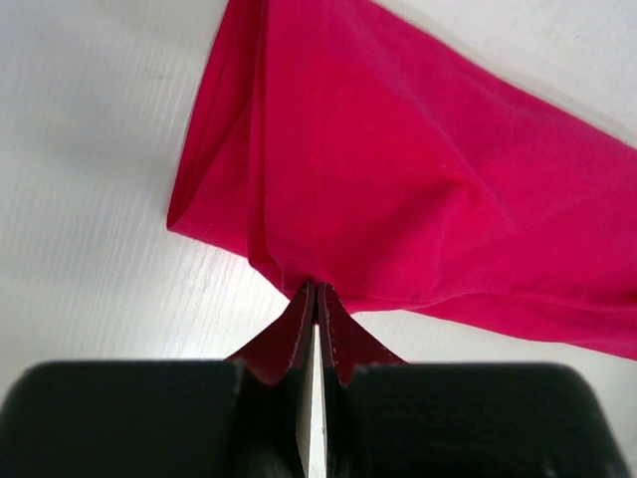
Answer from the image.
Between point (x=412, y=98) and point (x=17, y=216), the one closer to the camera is point (x=17, y=216).
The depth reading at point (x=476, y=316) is 29 centimeters.
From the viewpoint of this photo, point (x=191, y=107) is 19 centimeters away.
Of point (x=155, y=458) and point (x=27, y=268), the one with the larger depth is point (x=27, y=268).
